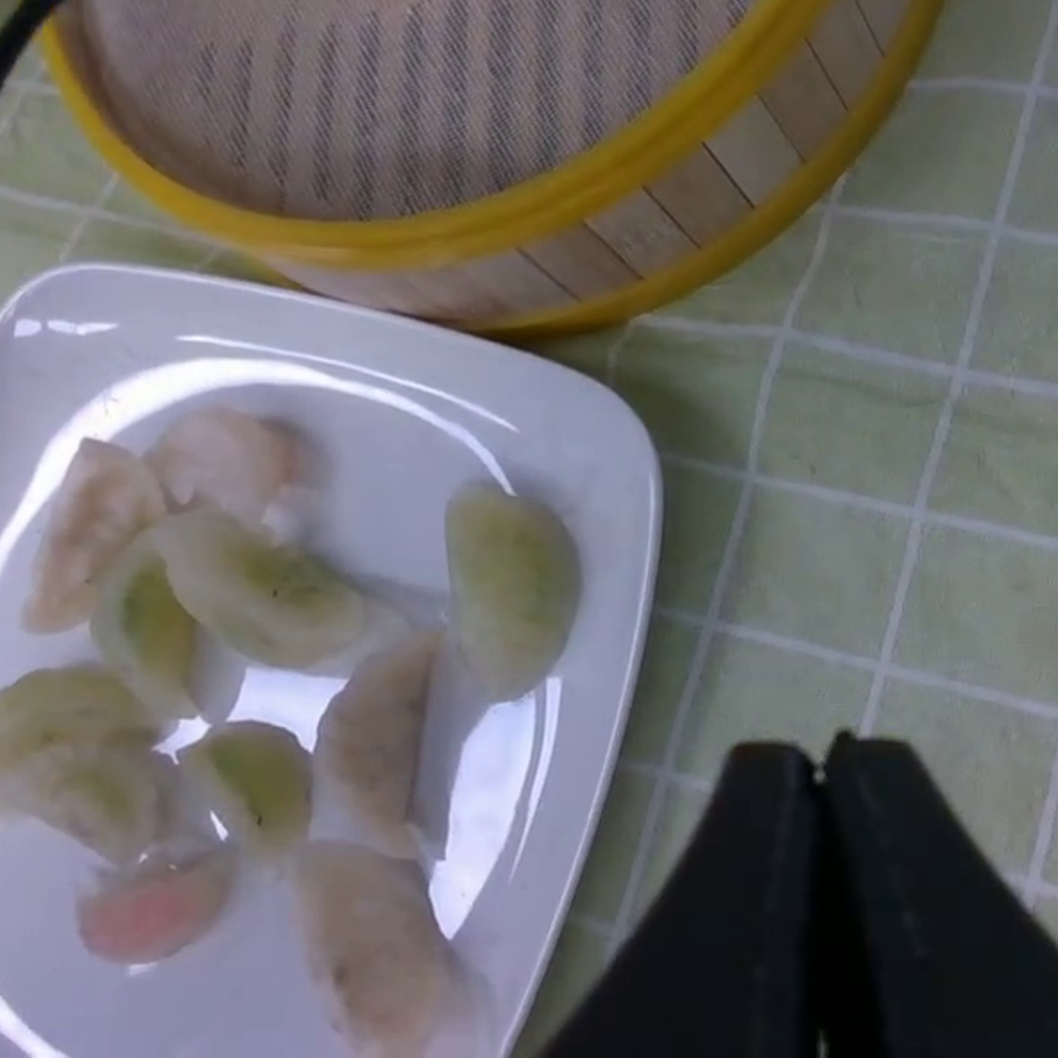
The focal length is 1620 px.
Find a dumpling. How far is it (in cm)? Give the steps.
Pixel: (106, 505)
Opposite edges: (48, 633), (133, 455)
Size in the image = sqrt((133 - 48)^2 + (633 - 455)^2) = 197 px
Real size: about 5.6 cm
Distance = focal length * real size / size in the image = 1620 * 5.6 / 197 = 46.1 cm
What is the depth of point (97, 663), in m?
0.460
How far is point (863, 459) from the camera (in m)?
0.419
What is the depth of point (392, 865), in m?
0.416
